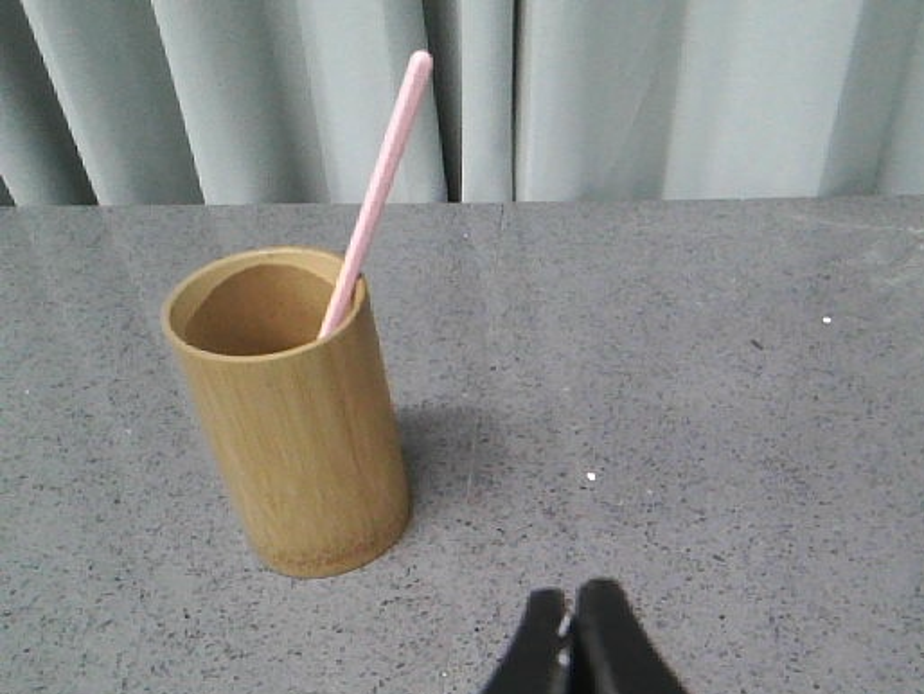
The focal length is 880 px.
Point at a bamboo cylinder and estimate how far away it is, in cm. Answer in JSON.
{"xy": [293, 409], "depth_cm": 34.2}
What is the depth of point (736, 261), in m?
0.618
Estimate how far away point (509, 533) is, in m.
0.431
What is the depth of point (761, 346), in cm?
54.5
